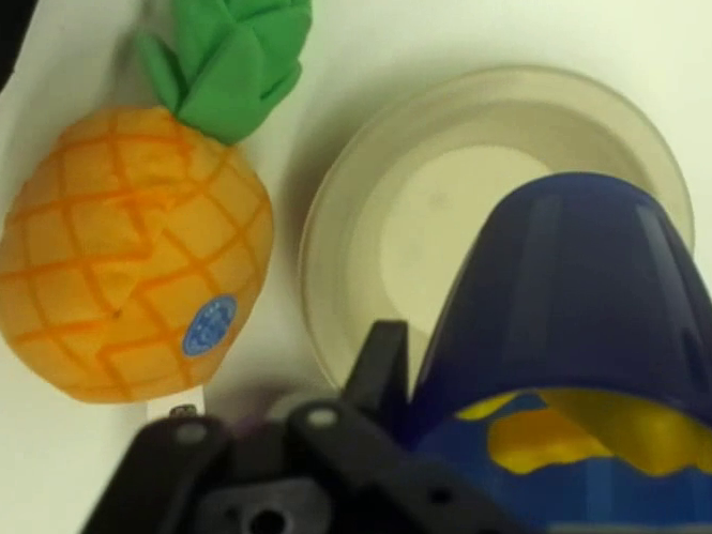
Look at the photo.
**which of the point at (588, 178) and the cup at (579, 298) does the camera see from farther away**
the point at (588, 178)

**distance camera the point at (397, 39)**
29.9 cm

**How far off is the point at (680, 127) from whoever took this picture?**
33.1 cm

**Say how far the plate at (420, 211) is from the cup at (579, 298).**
16.9 cm

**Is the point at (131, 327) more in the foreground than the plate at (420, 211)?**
yes

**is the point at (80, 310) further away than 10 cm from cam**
yes

